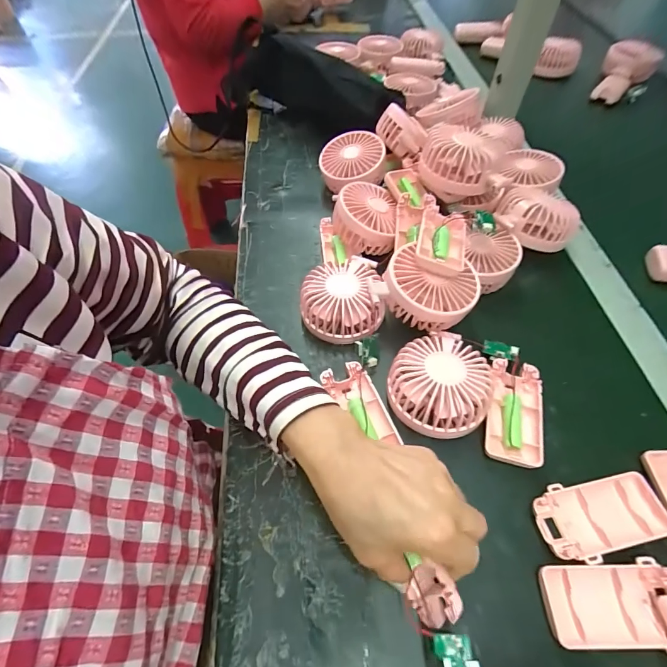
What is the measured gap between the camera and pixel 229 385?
26.7 cm

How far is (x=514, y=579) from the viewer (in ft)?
0.90

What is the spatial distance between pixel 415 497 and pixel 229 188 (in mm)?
1336

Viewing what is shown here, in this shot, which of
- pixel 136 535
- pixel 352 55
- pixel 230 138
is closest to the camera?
pixel 136 535

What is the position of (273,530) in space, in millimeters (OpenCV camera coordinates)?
(-47, 154, 289)

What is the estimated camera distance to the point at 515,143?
1.734 feet

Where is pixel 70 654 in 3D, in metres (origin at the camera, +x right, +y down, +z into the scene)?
(-0.103, 0.126, 0.145)

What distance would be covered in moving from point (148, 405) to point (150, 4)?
32.69 inches

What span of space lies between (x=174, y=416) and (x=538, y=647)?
0.932 ft

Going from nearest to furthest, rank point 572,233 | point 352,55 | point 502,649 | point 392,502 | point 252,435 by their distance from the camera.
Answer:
point 392,502
point 502,649
point 252,435
point 572,233
point 352,55

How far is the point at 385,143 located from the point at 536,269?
0.25 metres

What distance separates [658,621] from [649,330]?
0.27m

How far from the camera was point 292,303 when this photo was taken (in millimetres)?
412

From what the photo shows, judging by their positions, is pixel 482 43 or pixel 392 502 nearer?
pixel 392 502

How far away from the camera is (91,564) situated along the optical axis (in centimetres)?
15.7

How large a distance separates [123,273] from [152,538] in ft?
0.53

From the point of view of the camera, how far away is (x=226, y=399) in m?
0.28

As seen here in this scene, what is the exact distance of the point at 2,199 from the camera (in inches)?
7.16

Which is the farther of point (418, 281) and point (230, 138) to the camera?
point (230, 138)

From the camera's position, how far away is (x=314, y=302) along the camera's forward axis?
0.36 metres

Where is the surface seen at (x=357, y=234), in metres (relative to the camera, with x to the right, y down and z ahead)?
(0.027, -0.111, 0.416)

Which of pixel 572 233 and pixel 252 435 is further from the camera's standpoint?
pixel 572 233

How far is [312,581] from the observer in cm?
27.0
